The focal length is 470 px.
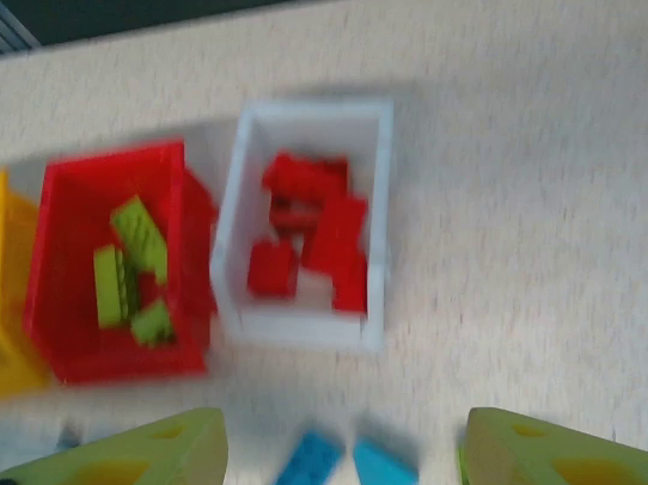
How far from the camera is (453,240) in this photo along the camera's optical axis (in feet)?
1.263

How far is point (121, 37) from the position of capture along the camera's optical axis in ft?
1.783

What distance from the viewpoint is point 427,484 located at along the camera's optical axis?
0.322 m

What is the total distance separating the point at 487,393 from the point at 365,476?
108 mm

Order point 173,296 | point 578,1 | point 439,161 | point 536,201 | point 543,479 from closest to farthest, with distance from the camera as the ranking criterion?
point 543,479 → point 173,296 → point 536,201 → point 439,161 → point 578,1

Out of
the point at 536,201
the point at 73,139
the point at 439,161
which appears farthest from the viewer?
the point at 73,139

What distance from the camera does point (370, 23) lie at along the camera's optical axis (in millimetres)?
486

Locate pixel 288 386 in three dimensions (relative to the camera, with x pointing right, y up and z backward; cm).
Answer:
(-2.8, -11.3, -36.6)

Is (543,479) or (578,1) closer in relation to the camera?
(543,479)

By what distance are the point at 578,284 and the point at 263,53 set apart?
376 mm

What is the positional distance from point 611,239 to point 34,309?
0.441 metres

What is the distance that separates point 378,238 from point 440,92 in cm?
20.2

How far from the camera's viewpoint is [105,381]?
36.2 centimetres

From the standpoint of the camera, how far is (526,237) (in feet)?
1.231

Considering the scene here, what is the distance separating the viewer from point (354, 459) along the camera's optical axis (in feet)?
1.015

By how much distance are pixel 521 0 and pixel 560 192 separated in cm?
21.4

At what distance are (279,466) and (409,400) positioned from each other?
10.9 cm

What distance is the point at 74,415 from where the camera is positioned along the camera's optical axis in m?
0.389

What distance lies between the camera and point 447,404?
0.340m

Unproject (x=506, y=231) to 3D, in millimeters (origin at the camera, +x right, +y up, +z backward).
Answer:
(150, 9, -380)

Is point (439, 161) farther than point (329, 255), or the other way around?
point (439, 161)

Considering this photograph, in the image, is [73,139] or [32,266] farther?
[73,139]

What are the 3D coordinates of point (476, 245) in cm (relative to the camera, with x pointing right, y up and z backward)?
(12.5, -0.3, -38.0)
